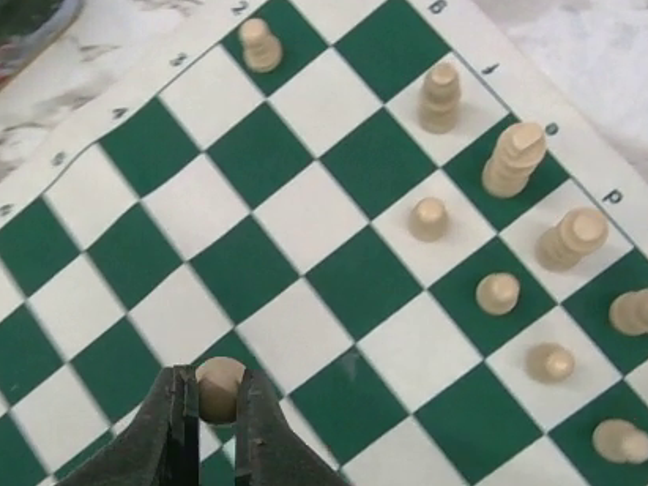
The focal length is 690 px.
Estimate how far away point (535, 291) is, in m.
0.277
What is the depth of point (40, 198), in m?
0.331
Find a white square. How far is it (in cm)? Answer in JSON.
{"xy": [324, 103], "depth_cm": 30.4}
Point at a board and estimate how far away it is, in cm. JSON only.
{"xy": [194, 237], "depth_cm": 31.1}
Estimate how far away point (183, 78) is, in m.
0.320
